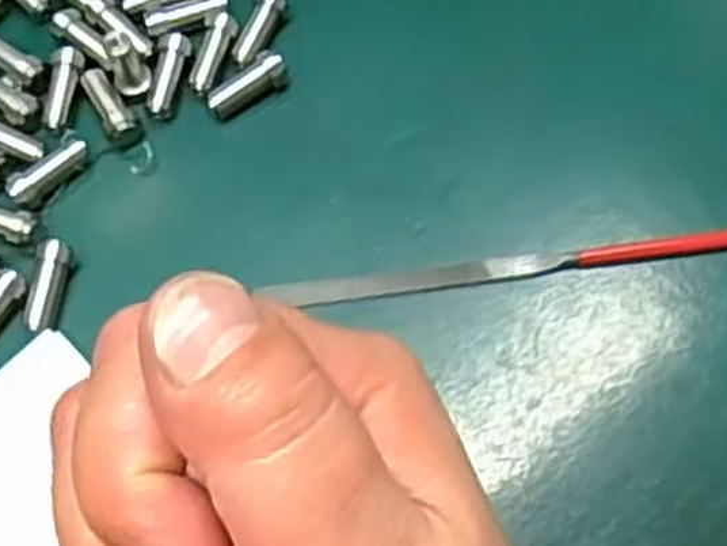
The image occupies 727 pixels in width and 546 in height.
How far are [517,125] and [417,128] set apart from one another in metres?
0.032

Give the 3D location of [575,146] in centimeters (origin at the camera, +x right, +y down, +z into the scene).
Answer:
(6.8, -4.0, 32.8)

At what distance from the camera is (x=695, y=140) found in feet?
1.076

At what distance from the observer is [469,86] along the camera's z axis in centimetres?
33.7

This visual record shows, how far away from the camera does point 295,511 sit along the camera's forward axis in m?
0.141

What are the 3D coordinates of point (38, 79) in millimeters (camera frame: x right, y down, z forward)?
(-104, -62, 335)

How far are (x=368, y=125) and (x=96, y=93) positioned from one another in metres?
0.086

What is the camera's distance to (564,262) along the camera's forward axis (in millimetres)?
309

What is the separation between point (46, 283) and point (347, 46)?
0.122m

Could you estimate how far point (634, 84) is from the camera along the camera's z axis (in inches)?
13.26

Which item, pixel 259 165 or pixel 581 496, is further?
pixel 259 165

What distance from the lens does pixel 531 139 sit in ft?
1.082

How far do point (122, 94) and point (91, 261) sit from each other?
0.184 ft

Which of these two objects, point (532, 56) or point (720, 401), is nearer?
point (720, 401)

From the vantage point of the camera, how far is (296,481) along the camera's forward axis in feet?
0.460

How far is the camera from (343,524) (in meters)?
0.143

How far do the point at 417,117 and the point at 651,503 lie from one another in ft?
0.454

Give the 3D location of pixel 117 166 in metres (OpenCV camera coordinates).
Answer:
(-0.077, -0.033, 0.326)

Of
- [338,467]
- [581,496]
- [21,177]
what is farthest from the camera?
[21,177]

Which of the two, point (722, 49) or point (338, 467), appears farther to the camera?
point (722, 49)

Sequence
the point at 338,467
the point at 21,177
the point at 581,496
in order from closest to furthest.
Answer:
the point at 338,467 → the point at 581,496 → the point at 21,177

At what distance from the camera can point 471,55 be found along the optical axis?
1.118ft

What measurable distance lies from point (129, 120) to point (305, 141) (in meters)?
0.055
